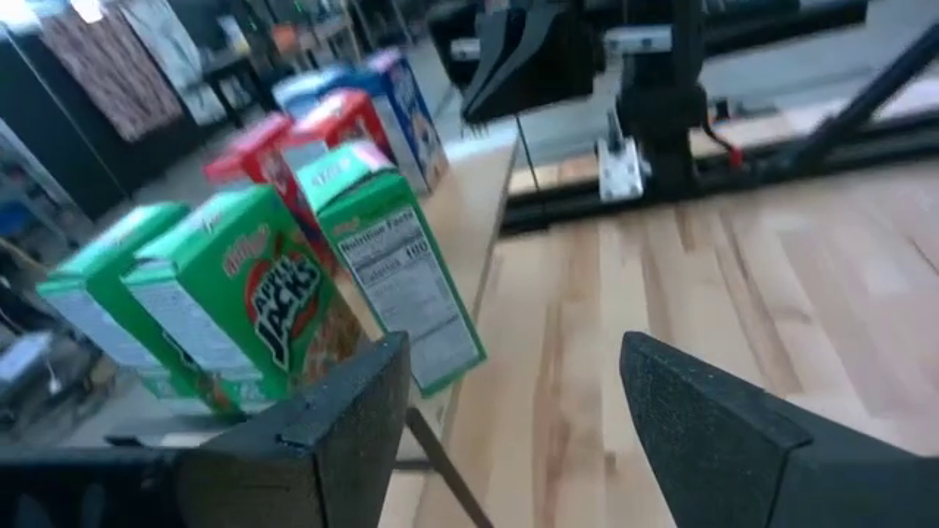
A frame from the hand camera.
Operator: Which one are the fingertips closer to: the red box @ 344,119 or the green box @ 354,188?
Robot: That would be the green box.
